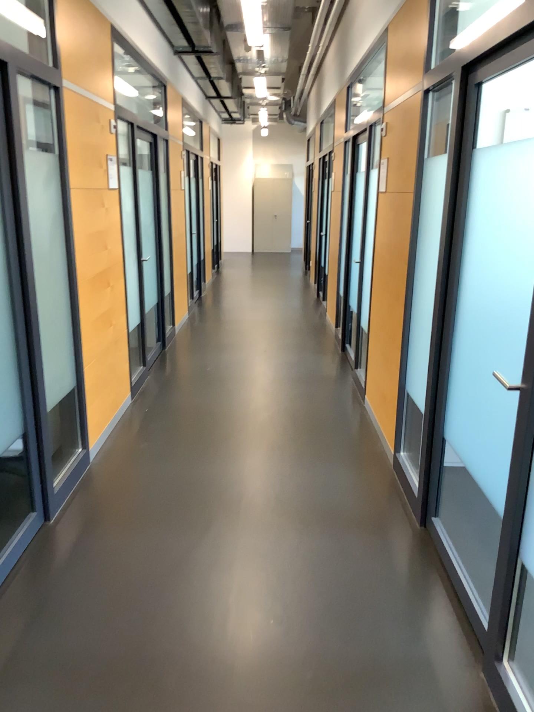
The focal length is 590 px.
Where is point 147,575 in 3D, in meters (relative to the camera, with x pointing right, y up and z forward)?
(-0.50, -0.96, 2.49)

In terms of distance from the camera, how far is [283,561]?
8.53ft

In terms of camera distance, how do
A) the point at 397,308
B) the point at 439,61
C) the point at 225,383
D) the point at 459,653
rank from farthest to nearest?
the point at 225,383, the point at 397,308, the point at 439,61, the point at 459,653

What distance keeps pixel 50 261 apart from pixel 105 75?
1500 mm

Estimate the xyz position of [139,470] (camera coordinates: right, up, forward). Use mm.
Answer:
(-738, -709, 3438)

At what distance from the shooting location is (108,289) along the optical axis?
3932mm

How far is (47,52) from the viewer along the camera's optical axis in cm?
291

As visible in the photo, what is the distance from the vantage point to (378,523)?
9.57 feet

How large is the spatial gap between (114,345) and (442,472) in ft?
7.43

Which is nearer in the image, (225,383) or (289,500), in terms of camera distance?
(289,500)

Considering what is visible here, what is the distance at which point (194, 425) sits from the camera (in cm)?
411

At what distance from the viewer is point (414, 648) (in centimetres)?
211

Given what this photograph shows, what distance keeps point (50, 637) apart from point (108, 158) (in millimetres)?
2902

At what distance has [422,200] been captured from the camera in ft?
9.94

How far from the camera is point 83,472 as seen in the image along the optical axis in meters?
3.37

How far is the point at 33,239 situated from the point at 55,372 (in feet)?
2.34

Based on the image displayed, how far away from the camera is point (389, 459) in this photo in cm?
356

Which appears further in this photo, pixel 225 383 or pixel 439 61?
pixel 225 383

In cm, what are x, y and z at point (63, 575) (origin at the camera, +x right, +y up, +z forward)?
(-85, -95, 248)

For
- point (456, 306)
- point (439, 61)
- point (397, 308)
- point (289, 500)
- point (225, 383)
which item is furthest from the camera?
point (225, 383)

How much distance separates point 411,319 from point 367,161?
5.86 ft

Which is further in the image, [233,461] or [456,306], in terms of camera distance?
[233,461]

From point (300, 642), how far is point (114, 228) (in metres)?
2.89
